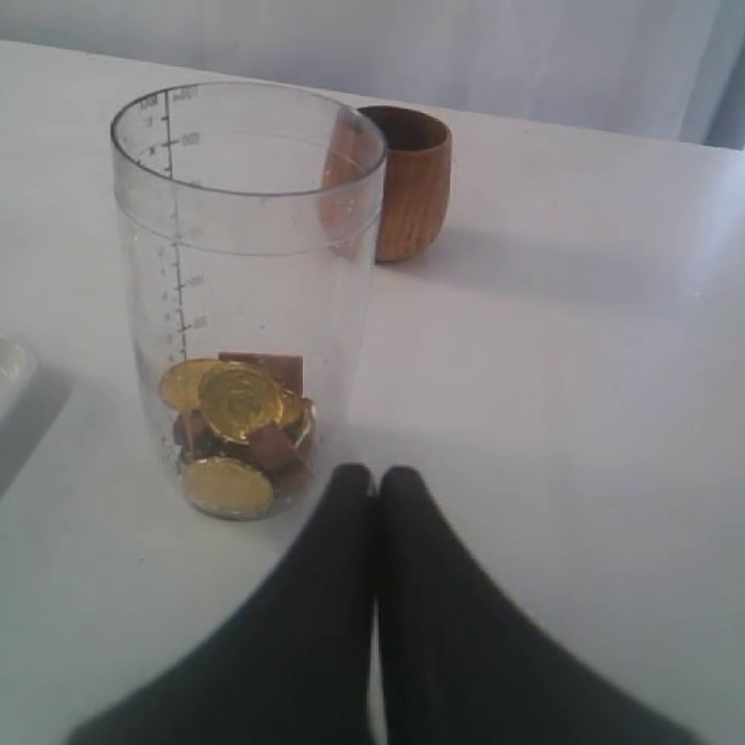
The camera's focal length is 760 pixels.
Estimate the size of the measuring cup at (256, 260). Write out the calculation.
Actual span: about 16.5 cm
Edges: (243, 82), (276, 511)
Span in the image = sqrt((276 - 243)^2 + (511 - 82)^2) = 430 px
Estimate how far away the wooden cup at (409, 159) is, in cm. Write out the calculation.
Actual span: about 8.7 cm
Edges: (404, 109), (419, 252)
Span in the image = sqrt((419 - 404)^2 + (252 - 109)^2) = 144 px
Depth = focal length * actual span / span in the image = 760 * 8.7 / 144 = 45.9 cm
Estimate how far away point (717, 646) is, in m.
0.294
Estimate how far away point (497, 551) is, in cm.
31.7
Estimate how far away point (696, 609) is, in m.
0.307
